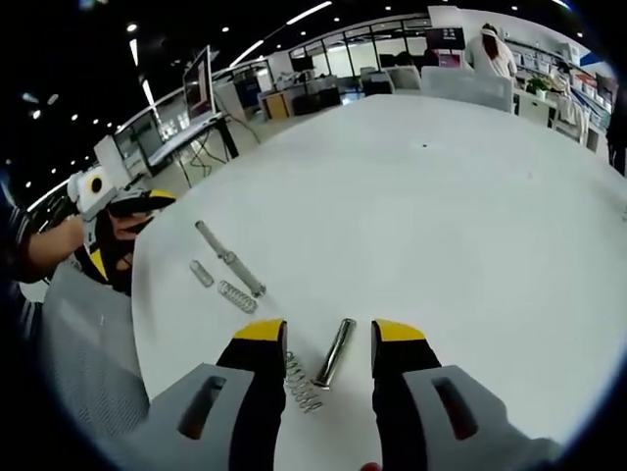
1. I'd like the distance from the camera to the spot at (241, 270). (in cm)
16.8 centimetres
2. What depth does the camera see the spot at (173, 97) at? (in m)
3.156 metres
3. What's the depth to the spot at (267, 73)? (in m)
4.122 metres
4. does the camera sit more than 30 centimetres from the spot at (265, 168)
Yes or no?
Yes
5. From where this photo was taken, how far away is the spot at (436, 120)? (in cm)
45.3 centimetres
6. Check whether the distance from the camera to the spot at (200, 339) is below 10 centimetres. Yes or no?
No
